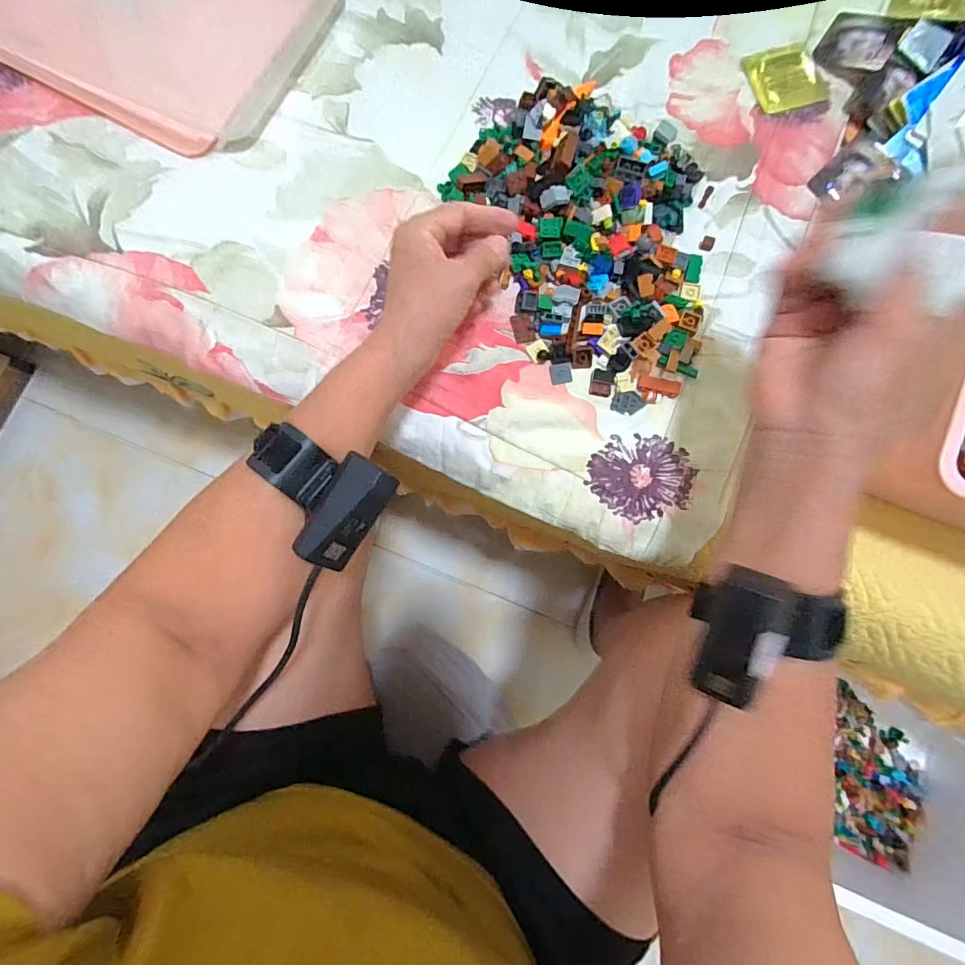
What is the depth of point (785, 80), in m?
0.43
